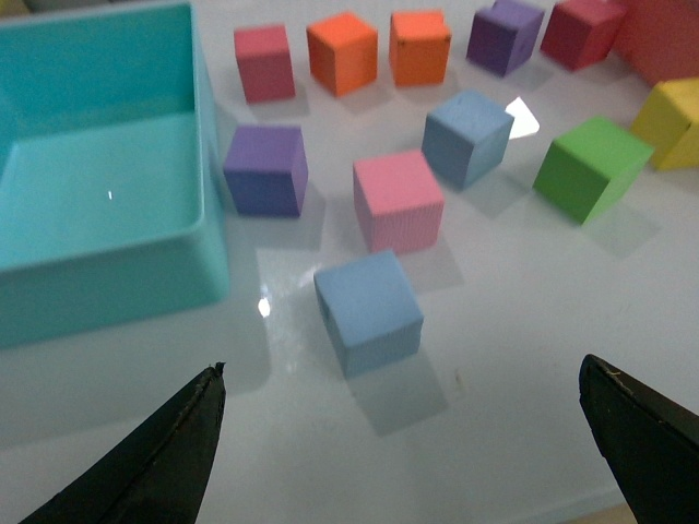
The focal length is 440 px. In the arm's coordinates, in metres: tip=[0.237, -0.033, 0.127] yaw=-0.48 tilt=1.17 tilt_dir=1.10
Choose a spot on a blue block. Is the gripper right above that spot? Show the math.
Blue block: at (369, 310)
Spot straight below the gripper: (360, 506)
Error right in the picture ≈ 0.004 m
Error up in the picture ≈ 0.102 m
Picture right, in the arm's axes = (cos(yaw), sin(yaw)) = (cos(-0.48), sin(-0.48)) = (0.887, -0.462)
Picture up, in the arm's axes = (-sin(yaw), cos(yaw)) = (0.462, 0.887)
Move = error right · picture right + error up · picture up = 0.004 · (0.887, -0.462) + 0.102 · (0.462, 0.887) = (0.051, 0.089) m
New position = tip + move = (0.237, -0.033) + (0.051, 0.089) = (0.288, 0.056) m
Length of the move = √(0.051² + 0.089²) = 0.103 m
Lined up (within 0.02 m)? 0.103 ≥ 0.02, so no
